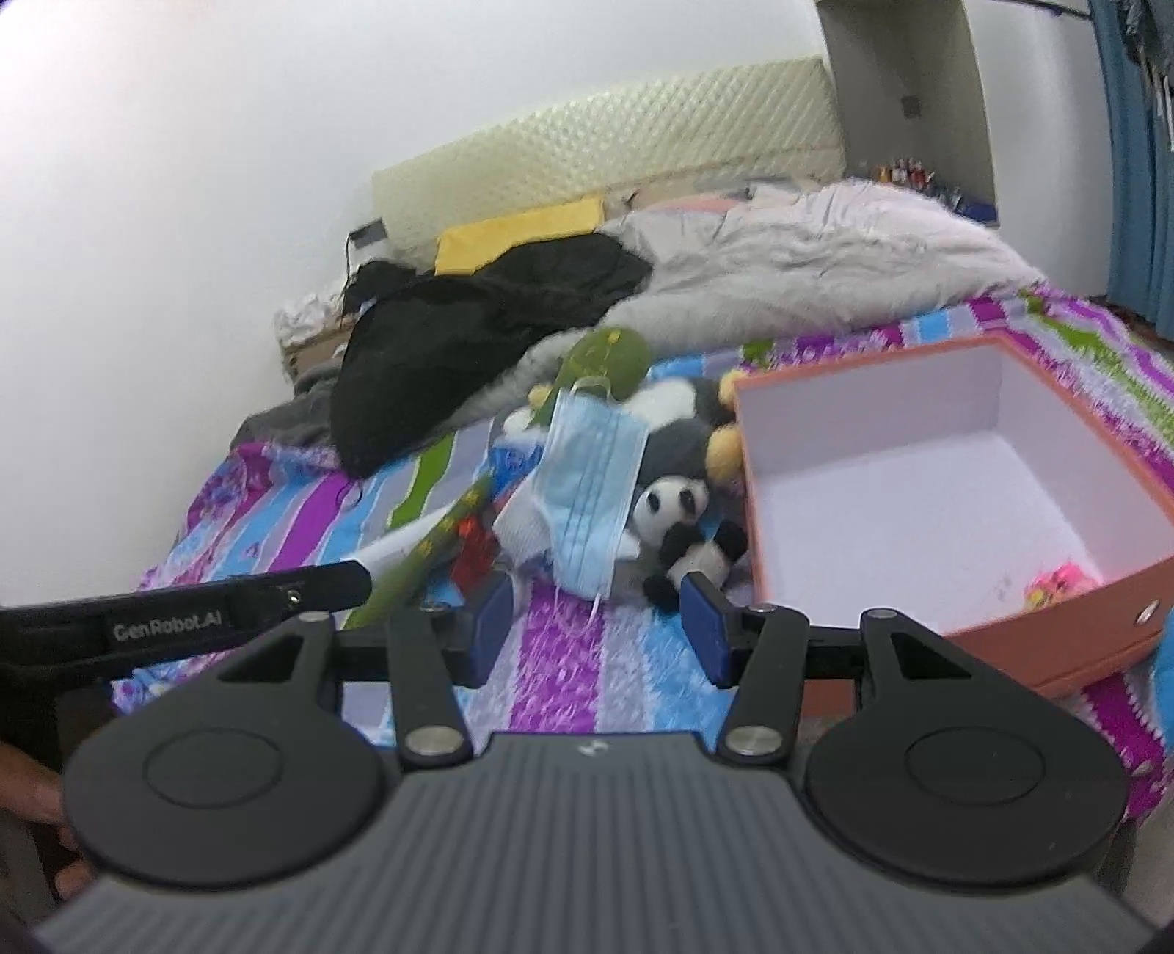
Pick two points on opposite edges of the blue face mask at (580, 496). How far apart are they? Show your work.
Real size ≈ 17.4 cm
Edge pixels: (558, 586), (604, 400)
Apparent size = √((604 - 558)² + (586 - 400)²) = 192 px
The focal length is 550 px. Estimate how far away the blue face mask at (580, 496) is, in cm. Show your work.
Depth = focal length × real size / apparent size = 550 × 17.4 / 192 = 49.8 cm
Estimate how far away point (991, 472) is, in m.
0.45
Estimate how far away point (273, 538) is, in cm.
72.7
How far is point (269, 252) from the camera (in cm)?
176.1
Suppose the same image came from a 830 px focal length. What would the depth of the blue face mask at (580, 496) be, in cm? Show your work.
Depth = focal length × real size / apparent size = 830 × 17.4 / 192 = 75.2 cm
